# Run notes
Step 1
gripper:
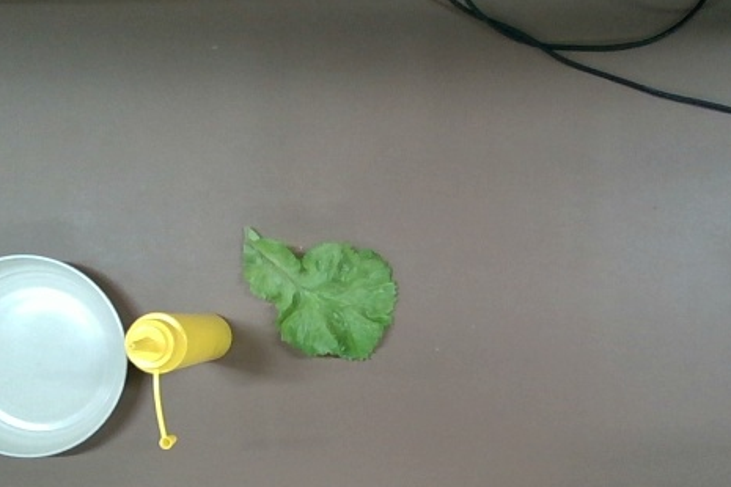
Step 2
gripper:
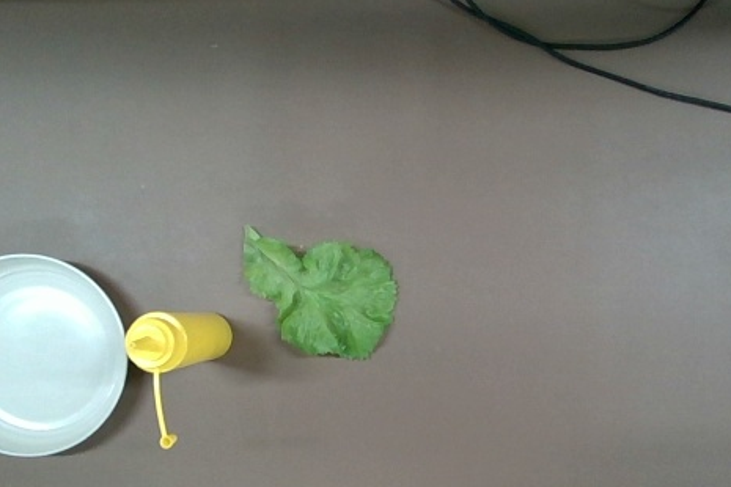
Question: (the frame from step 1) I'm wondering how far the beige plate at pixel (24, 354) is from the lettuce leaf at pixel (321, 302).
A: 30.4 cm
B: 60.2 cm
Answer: A

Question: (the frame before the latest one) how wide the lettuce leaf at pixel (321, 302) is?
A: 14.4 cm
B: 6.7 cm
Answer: A

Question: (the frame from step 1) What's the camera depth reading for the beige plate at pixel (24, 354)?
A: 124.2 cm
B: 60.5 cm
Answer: B

